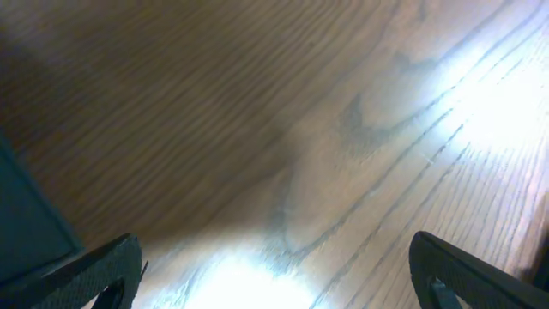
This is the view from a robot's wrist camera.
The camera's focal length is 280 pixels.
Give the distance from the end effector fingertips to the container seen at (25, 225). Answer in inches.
~4.8 inches

